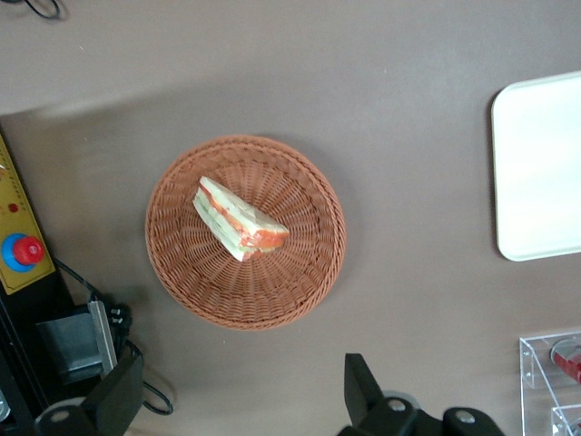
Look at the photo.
Operator: Please tell me the depth of the sandwich as seen from the camera. Reply in plain English.
Robot: Depth: 0.452 m.
Operator: Hey, how wide's the basket? Reply in plain English.
Robot: Maybe 0.289 m.
Operator: distance between the sandwich @ x=238, y=218 and the basket @ x=272, y=309? Reply in plain English.
Robot: Just about 0.174 m.
